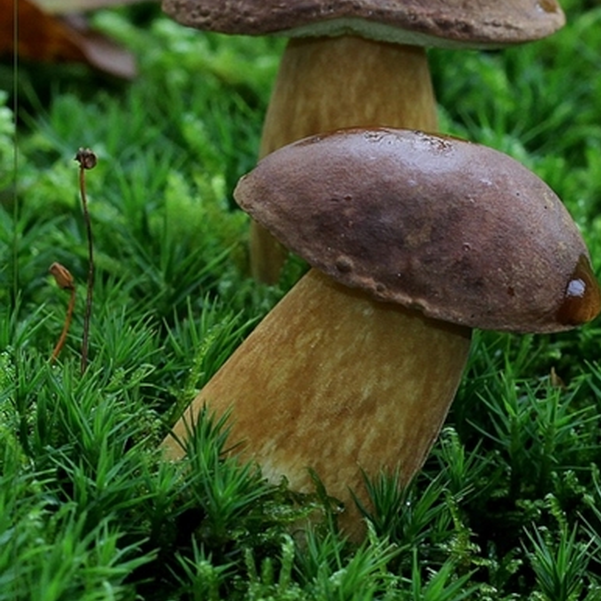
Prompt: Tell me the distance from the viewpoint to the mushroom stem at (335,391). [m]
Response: 0.254 m from the camera.

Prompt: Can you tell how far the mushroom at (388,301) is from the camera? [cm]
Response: I'd estimate 24.2 cm.

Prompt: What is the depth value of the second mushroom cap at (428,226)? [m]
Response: It's 0.238 m away.

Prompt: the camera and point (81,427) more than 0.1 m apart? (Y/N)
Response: Y.

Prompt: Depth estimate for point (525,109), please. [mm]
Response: Depth: 366 mm.

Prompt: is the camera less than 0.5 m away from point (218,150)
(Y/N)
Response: Y.

